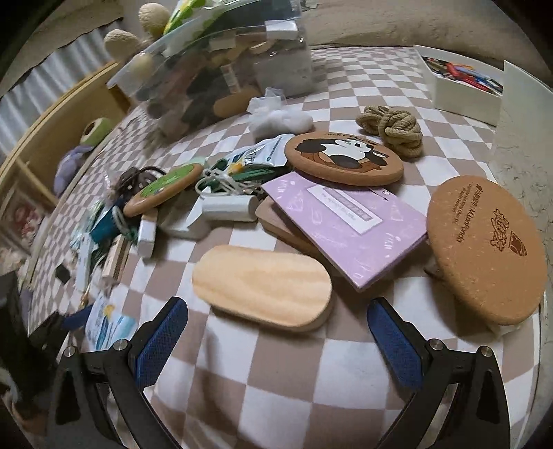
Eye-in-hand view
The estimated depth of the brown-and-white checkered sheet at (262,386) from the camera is 101 millimetres.
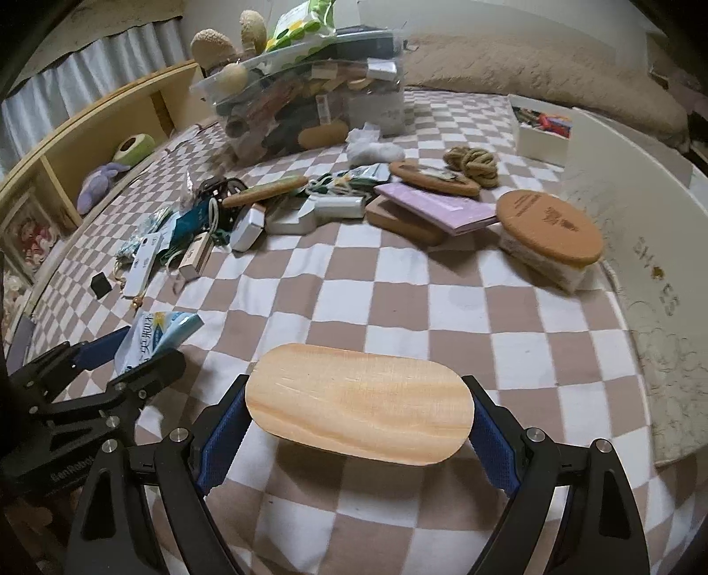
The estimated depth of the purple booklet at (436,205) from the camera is 197 millimetres.
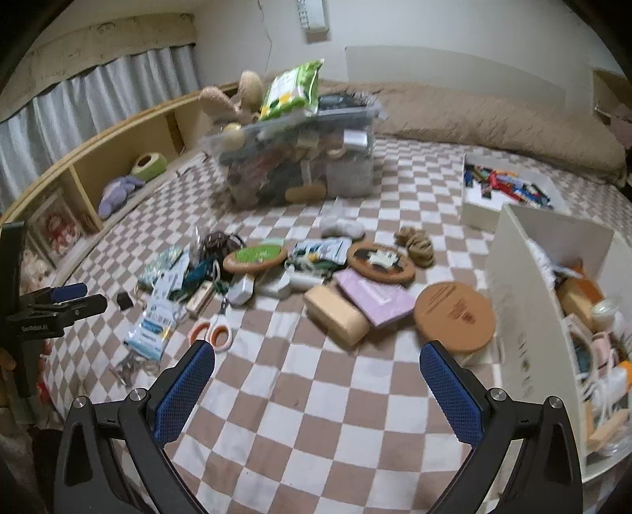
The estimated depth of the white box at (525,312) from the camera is 168 millimetres.
